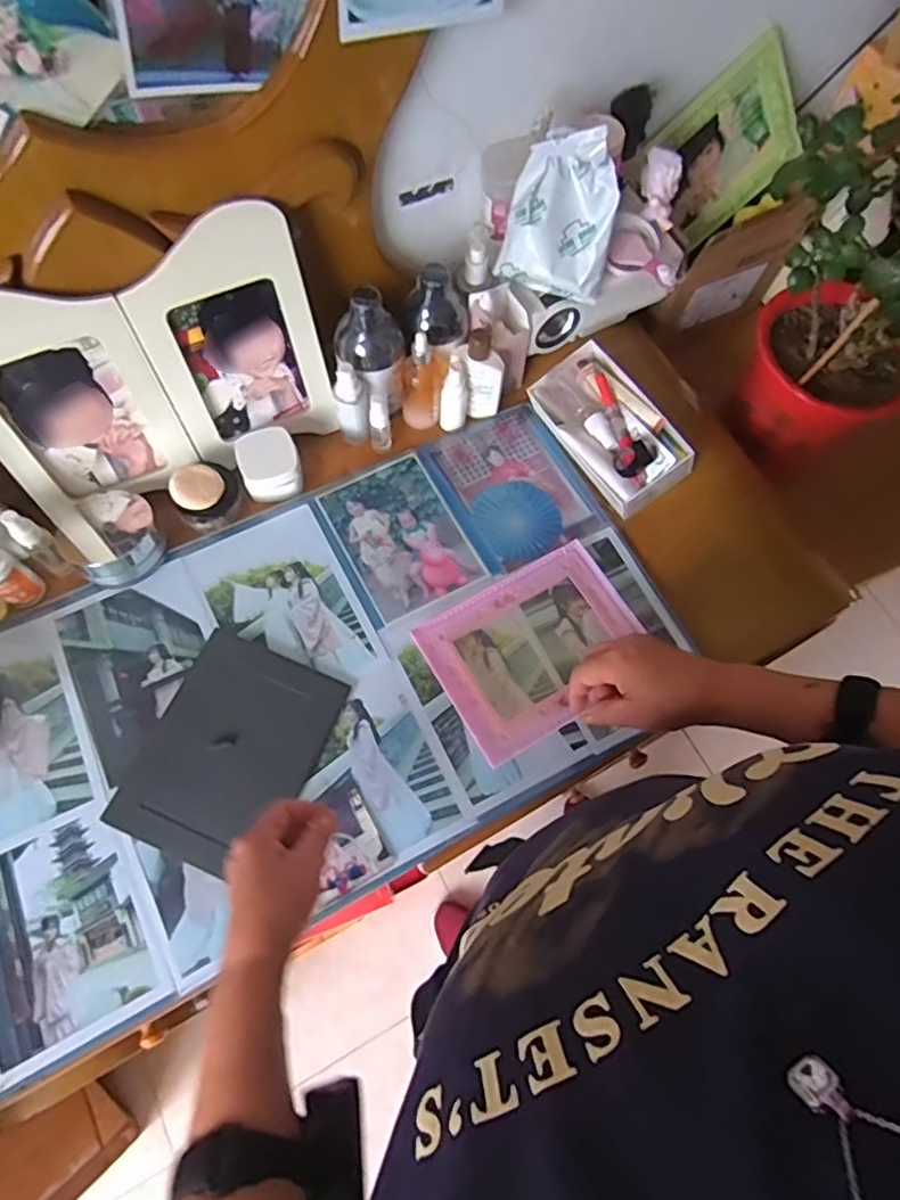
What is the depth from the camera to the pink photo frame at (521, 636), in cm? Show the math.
Opposite edges: (450, 702), (621, 597)
True span parallel to the image plane ≈ 20.5 cm
Span in the image = √((621 − 450)² + (702 − 597)²) = 201 px
Focal length ≈ 650 px
Depth = focal length × true span / span in the image = 650 × 20.5 / 201 = 66.3 cm
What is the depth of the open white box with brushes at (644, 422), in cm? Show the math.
Opposite edges: (558, 363), (664, 492)
True span parallel to the image plane ≈ 18.3 cm
Span in the image = √((664 − 558)² + (492 − 363)²) = 167 px
Depth = focal length × true span / span in the image = 650 × 18.3 / 167 = 71.2 cm
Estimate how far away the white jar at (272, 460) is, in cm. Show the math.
Opposite edges: (257, 429), (281, 502)
True span parallel to the image plane ≈ 8.2 cm
Span in the image = √((281 − 257)² + (502 − 429)²) = 77 px
Depth = focal length × true span / span in the image = 650 × 8.2 / 77 = 69.2 cm
